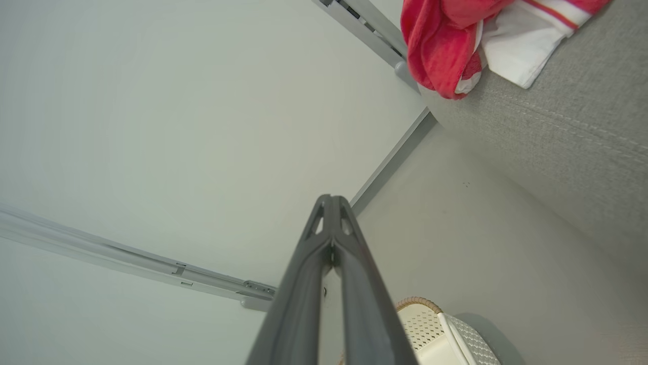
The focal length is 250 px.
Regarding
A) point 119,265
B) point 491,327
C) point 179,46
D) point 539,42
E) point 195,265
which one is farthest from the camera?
point 195,265

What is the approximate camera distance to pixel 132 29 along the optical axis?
48.4cm

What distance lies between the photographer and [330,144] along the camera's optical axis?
2.390ft

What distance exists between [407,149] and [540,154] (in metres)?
0.565

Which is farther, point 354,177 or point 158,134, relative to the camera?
point 354,177

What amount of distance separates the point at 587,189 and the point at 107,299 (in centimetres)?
96.3

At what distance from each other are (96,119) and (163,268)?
0.454 metres

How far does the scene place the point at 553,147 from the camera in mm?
204

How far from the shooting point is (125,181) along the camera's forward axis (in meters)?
0.637

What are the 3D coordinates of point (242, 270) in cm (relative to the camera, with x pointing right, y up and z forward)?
(-30.6, -33.1, 91.9)

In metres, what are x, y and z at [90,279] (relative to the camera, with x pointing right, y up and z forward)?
(-0.635, -0.264, 0.640)

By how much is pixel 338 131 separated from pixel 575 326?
603 mm

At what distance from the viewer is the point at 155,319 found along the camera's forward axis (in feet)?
2.217

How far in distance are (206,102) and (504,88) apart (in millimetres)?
595

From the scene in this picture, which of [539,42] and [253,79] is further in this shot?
[253,79]

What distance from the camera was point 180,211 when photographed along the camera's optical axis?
2.356ft

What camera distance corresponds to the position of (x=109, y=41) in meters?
0.485

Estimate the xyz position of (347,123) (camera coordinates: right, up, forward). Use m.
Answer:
(0.062, 0.165, 0.700)

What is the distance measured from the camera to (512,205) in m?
0.481

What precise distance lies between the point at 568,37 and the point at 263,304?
3.147ft

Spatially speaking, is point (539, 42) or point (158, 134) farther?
point (158, 134)

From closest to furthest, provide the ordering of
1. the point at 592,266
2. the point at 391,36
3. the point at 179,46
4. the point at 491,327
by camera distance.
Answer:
the point at 592,266 < the point at 491,327 < the point at 179,46 < the point at 391,36

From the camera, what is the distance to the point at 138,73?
20.69 inches
